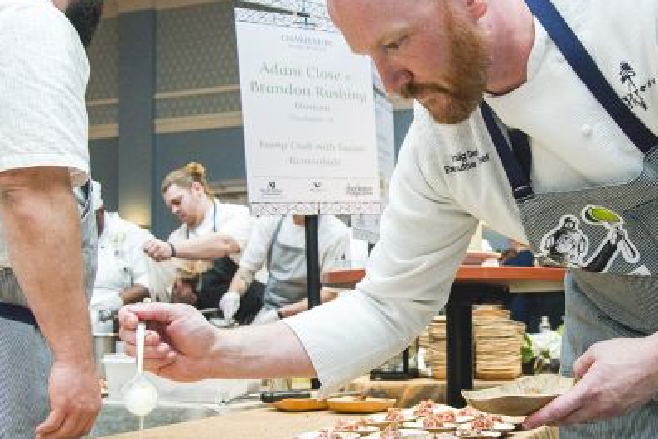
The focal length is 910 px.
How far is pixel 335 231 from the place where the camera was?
4.04 metres

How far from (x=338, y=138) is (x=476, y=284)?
550mm

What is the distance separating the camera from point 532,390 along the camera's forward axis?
154cm

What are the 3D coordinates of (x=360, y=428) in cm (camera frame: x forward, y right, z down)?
(172, 6, 40)

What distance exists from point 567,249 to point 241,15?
4.03 ft

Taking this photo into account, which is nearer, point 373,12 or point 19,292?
point 373,12

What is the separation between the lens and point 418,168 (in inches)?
57.8

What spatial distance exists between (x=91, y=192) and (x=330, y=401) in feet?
2.53

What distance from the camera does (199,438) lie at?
1.72 metres

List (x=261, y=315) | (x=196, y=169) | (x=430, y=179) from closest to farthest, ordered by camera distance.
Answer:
(x=430, y=179) → (x=261, y=315) → (x=196, y=169)

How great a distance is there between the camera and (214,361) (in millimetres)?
1382

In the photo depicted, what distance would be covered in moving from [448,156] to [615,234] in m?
0.28

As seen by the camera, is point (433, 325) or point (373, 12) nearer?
point (373, 12)

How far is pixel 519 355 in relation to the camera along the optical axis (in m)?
2.84

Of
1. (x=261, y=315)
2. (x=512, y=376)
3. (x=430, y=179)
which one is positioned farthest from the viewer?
(x=261, y=315)

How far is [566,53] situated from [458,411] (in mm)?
835

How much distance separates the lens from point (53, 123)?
1495 millimetres

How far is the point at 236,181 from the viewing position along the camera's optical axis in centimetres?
994

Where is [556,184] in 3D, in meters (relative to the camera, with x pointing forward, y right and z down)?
(1.29, 0.32, -0.05)

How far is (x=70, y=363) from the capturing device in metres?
1.50

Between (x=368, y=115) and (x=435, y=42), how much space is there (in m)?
1.31

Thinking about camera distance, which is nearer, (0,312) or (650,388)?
(650,388)

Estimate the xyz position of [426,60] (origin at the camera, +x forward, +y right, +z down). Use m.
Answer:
(1.16, 0.12, -0.20)
